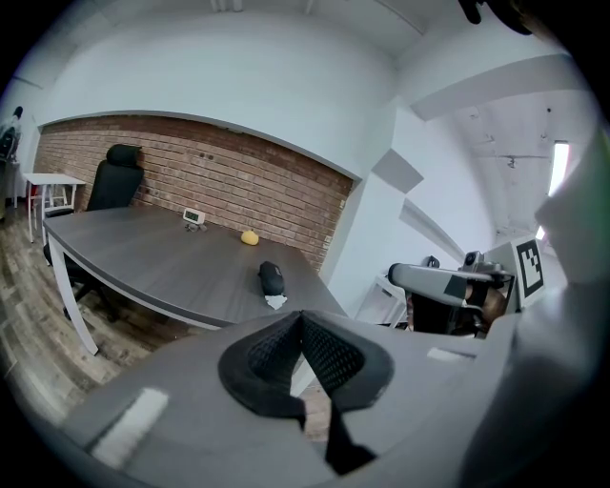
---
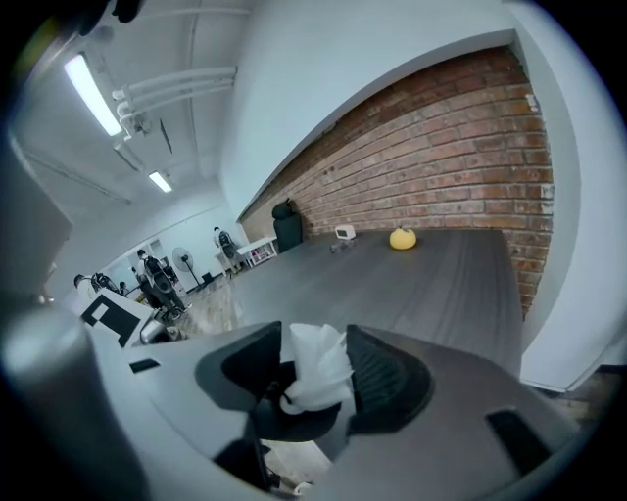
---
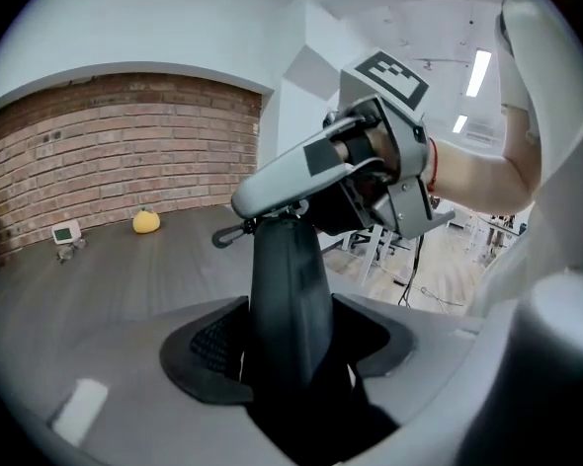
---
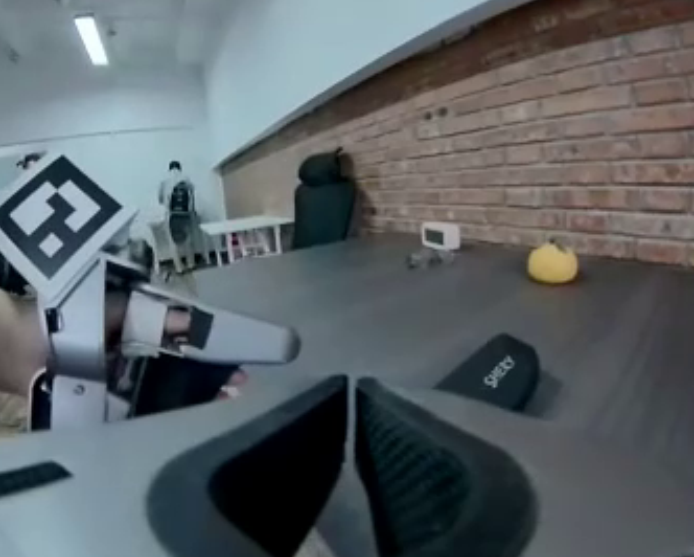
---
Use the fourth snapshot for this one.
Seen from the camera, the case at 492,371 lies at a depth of twenty-seven centimetres.
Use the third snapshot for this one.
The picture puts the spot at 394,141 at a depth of seven centimetres.
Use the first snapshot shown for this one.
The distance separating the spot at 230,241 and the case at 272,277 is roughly forty-four centimetres.
